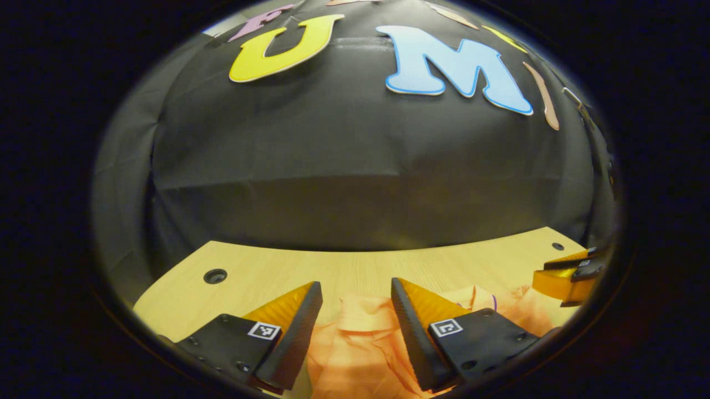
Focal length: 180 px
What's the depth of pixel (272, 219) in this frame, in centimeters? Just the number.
32.1
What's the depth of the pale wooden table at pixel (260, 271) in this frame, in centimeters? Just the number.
25.3
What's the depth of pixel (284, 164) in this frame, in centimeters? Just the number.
29.2
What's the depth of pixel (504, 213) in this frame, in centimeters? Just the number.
29.7
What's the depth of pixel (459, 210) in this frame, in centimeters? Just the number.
30.1
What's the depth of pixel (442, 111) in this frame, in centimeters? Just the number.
25.2
